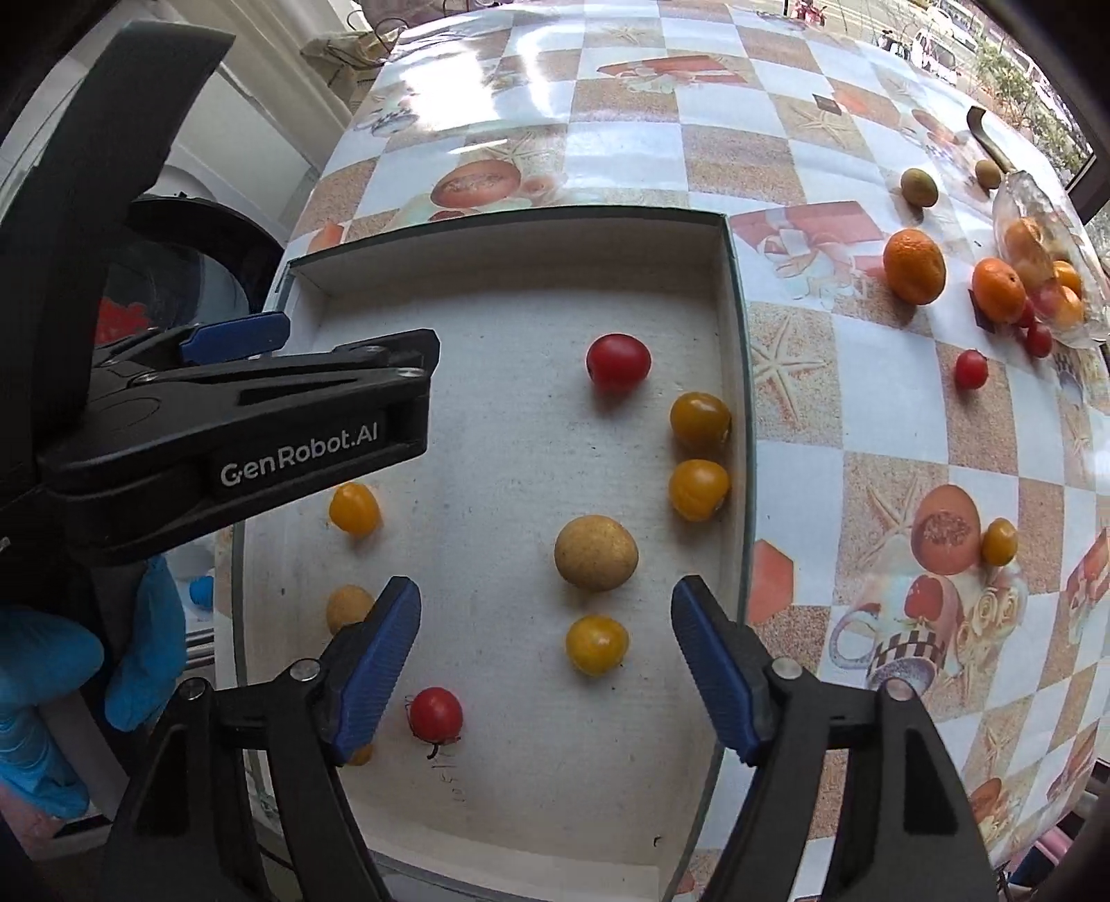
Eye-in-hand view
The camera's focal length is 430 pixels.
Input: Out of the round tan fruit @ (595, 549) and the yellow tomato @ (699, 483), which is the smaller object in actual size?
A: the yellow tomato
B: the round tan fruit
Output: A
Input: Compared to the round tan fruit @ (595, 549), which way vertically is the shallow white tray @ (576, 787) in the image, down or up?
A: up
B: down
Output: B
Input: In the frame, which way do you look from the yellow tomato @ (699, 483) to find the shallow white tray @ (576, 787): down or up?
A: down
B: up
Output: A
